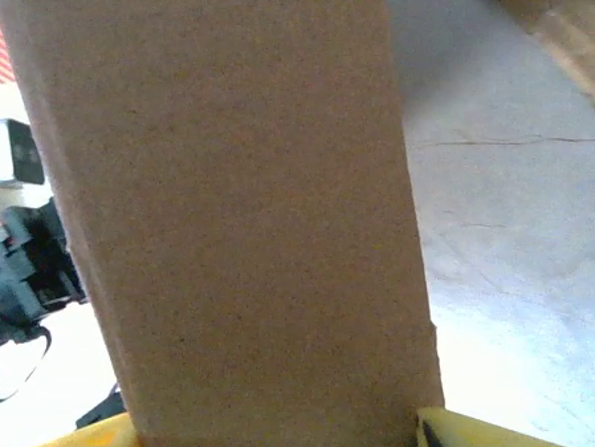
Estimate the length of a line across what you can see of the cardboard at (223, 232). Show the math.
Physical size ≈ 5.0 cm
Endpoints: (76, 255), (413, 204)
Size in pixels = sqrt((413 - 76)^2 + (255 - 204)^2) = 341 px
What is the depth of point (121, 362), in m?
0.07
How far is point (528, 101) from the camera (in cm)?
14.4
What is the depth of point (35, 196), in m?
0.35
